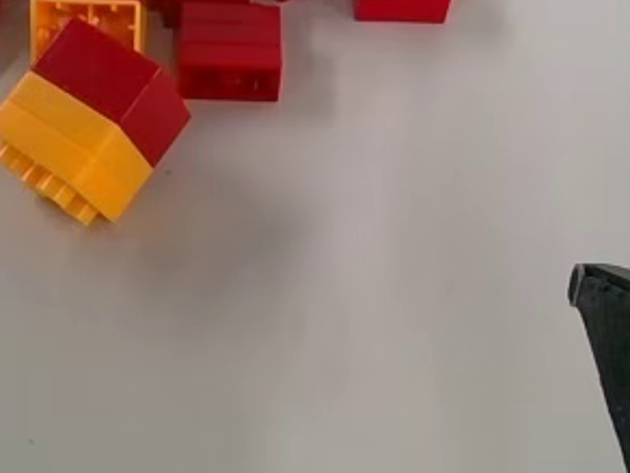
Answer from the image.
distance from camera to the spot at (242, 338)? 20.5cm or so.
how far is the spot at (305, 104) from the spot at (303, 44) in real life Estimated: 2.5cm.
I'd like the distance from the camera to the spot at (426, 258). It's 22.7cm away.
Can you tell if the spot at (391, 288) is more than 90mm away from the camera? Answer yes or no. Yes.
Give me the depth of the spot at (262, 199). It's about 22.9cm away.
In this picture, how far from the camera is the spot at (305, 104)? 25.0cm, roughly.
